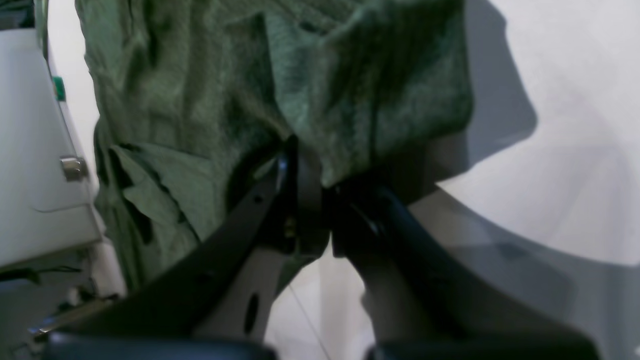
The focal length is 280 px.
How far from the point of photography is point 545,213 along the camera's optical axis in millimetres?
69

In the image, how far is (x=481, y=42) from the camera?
0.070 meters

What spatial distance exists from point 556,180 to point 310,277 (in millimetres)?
105

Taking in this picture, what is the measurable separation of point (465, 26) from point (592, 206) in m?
0.052

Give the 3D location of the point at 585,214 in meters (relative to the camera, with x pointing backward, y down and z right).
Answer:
(-0.064, 0.008, 0.062)

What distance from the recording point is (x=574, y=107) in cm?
6.1

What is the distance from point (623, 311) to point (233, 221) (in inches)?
3.78

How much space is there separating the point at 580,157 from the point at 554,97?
15 millimetres

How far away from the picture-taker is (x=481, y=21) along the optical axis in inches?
2.75

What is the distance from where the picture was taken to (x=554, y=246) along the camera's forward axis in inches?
2.74

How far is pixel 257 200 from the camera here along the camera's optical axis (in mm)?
83

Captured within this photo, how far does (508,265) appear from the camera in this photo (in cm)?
7.8

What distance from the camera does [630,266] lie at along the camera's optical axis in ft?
0.200

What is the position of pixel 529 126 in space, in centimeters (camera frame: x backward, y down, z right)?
(-6.7, -1.3, 5.1)

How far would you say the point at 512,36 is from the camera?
66mm

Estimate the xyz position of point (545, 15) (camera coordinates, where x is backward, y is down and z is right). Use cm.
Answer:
(-6.1, -3.6, 5.0)
